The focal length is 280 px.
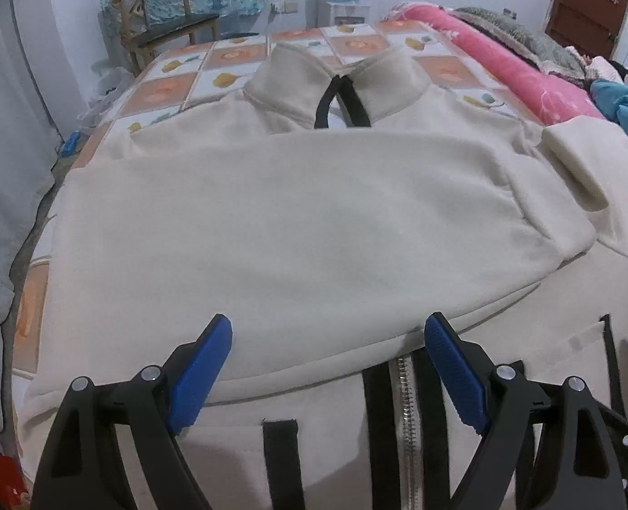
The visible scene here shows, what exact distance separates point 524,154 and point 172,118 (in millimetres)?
340

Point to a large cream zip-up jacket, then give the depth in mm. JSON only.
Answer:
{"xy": [308, 227], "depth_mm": 163}

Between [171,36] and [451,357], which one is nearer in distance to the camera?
[451,357]

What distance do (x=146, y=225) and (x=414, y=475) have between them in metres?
0.215

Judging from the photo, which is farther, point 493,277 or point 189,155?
point 189,155

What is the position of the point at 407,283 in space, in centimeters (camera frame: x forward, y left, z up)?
(14.4, -5.0, -1.5)

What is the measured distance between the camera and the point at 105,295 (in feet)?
0.452

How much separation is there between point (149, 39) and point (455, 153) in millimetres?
1350

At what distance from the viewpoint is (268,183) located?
0.181m

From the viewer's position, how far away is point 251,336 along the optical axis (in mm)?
131

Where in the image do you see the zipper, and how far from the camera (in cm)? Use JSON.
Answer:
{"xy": [406, 427], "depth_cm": 10.9}

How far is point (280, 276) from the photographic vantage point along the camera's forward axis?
0.483ft

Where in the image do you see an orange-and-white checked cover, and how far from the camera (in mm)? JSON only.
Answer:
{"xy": [236, 54], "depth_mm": 336}

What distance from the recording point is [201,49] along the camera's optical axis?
0.359 metres

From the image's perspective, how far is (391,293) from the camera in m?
0.140

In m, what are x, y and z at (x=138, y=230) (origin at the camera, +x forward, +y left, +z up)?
(0.162, 0.120, 0.015)

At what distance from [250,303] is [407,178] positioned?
0.133 metres

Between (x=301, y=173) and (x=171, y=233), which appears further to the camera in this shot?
(x=301, y=173)

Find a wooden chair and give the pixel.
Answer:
(163,25)

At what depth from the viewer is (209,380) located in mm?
89

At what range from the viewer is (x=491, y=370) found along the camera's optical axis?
0.225 ft
